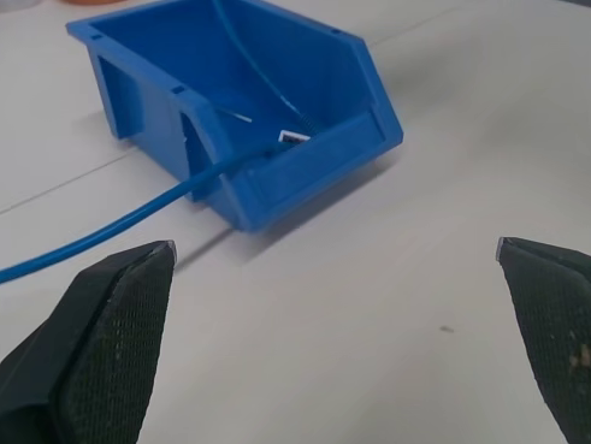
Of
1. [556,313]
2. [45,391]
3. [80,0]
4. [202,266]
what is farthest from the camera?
[80,0]

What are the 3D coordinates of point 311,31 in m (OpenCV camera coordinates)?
(0.010, -0.118, 0.291)

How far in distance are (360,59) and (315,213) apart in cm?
9.4

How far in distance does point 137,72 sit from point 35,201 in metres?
0.110

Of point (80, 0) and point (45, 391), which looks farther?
point (80, 0)

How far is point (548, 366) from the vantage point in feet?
0.274

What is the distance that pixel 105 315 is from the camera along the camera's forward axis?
0.225ft

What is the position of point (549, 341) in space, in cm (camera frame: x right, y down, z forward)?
(4.5, 2.1, 8.3)

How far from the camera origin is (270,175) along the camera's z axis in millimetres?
236

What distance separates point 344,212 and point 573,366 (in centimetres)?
20.5

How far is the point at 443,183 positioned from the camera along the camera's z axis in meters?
0.298

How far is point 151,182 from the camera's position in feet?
0.988

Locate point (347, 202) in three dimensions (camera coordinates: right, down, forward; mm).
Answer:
(31, -12, 284)

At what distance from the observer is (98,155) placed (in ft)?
1.066

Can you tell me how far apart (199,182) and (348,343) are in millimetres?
102

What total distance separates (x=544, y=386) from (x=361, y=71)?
0.224 meters

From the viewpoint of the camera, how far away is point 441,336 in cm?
21.0

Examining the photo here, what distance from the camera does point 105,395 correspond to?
6.8cm

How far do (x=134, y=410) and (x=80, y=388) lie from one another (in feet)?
0.063

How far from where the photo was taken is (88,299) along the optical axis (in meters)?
0.072

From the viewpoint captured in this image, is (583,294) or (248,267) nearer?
(583,294)

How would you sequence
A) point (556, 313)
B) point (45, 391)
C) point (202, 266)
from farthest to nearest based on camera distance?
point (202, 266), point (556, 313), point (45, 391)

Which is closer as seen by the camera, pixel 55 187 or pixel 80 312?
pixel 80 312
